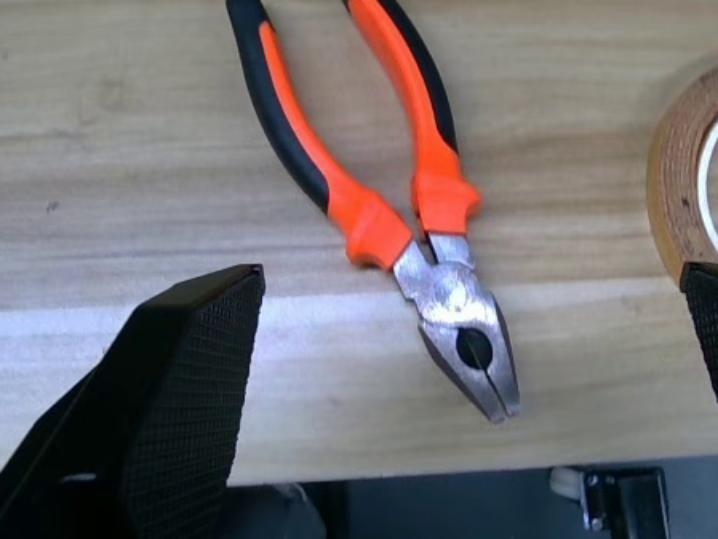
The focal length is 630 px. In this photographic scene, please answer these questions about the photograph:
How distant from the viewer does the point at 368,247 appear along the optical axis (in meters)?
0.191

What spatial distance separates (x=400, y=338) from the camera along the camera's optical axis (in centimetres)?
20.4

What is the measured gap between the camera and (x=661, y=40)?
0.717 ft

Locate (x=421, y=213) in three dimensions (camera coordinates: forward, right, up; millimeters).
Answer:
(193, 19, 17)

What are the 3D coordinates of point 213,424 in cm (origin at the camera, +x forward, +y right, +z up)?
(8.3, -1.8, -2.0)

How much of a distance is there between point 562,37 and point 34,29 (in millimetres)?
188

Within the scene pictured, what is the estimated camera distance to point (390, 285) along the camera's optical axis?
207 millimetres

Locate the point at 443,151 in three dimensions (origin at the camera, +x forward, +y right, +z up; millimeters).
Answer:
(195, 27, 37)

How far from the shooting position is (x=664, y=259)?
20.5cm

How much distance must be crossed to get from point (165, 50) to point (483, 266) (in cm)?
13.4

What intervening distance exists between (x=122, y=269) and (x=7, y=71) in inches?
3.28

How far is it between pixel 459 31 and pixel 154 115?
0.365ft

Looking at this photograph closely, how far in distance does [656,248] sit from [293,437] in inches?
5.29

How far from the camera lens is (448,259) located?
19.1 cm

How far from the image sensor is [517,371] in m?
0.202

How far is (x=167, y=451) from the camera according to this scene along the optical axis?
6.9 cm

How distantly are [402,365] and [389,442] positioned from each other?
0.078 ft

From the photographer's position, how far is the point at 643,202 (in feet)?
0.688
